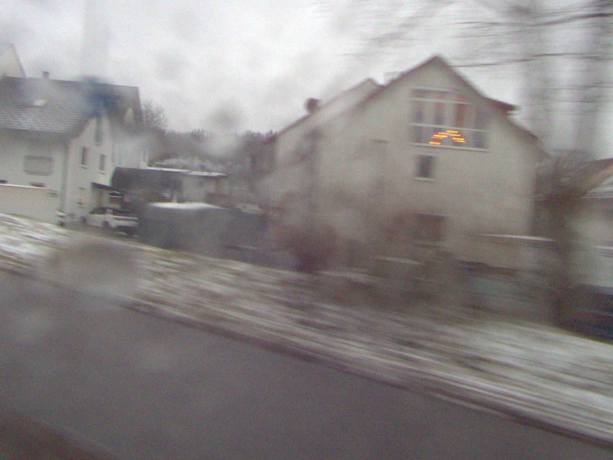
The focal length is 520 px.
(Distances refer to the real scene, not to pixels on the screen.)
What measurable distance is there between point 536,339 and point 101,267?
672 centimetres

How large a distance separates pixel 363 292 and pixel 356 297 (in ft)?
0.82

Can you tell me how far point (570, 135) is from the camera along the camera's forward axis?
9.55 m

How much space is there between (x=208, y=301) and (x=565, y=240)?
6.21 m

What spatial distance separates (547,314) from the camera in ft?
28.6

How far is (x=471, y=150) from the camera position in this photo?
26.8 metres

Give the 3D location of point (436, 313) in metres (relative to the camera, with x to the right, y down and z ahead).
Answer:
(1.65, 1.02, 6.79)

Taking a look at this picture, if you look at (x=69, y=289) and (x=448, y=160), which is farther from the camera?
(x=448, y=160)

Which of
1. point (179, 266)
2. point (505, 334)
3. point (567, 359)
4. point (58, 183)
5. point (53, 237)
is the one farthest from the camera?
point (58, 183)

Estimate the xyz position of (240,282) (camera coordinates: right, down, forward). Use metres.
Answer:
(-1.04, 0.79, 8.14)

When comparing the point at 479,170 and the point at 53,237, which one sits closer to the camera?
the point at 53,237

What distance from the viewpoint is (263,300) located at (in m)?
7.30

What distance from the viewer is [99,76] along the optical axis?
23.3 ft

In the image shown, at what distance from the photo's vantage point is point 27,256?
9592mm

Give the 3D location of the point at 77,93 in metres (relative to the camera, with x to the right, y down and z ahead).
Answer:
(-3.06, -1.75, 6.83)

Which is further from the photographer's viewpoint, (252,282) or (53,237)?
(53,237)

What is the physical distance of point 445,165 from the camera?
26709 mm

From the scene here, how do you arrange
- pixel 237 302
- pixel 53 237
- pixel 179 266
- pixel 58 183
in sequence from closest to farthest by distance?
1. pixel 237 302
2. pixel 179 266
3. pixel 53 237
4. pixel 58 183

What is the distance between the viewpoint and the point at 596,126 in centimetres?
941

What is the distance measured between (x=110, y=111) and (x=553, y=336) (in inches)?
258

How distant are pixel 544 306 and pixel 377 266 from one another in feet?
12.0

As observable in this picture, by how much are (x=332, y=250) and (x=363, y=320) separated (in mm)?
1737

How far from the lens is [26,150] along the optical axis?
106 feet
